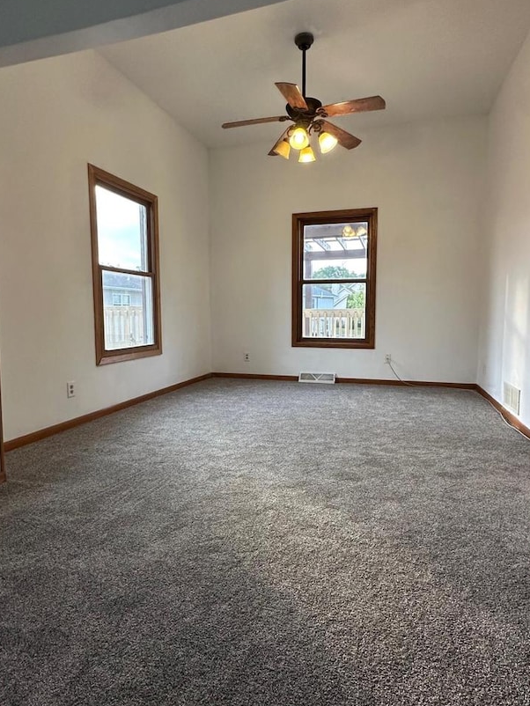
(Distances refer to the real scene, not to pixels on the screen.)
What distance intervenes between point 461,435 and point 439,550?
1.71m

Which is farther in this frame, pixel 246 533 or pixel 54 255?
pixel 54 255

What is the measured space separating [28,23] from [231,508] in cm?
218

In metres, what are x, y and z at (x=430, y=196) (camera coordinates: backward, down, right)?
(-4.95, -1.88, 1.99)

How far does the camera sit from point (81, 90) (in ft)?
11.1

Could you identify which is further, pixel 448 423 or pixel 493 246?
pixel 493 246

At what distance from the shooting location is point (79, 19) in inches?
61.1

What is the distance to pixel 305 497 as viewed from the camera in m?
2.08

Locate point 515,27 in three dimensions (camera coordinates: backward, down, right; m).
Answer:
(-3.16, -2.51, 1.93)

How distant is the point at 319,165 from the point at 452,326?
261 cm

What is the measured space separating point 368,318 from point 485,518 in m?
3.67

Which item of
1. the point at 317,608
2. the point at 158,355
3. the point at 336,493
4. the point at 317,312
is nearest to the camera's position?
the point at 317,608

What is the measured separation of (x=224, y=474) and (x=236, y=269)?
150 inches

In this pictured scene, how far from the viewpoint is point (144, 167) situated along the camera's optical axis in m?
4.31

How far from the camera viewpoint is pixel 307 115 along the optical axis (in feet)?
11.2

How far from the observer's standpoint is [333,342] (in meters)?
5.44

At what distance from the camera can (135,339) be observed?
436 centimetres

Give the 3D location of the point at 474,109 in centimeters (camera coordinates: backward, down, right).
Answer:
(-456, -270, 233)

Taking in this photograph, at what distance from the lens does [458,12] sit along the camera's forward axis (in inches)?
118

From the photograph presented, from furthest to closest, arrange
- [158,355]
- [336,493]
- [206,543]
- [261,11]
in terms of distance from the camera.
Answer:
[158,355] → [261,11] → [336,493] → [206,543]

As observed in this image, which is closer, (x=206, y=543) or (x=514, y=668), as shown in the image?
(x=514, y=668)

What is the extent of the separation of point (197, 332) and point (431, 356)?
9.85 ft

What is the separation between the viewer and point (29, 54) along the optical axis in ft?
5.68
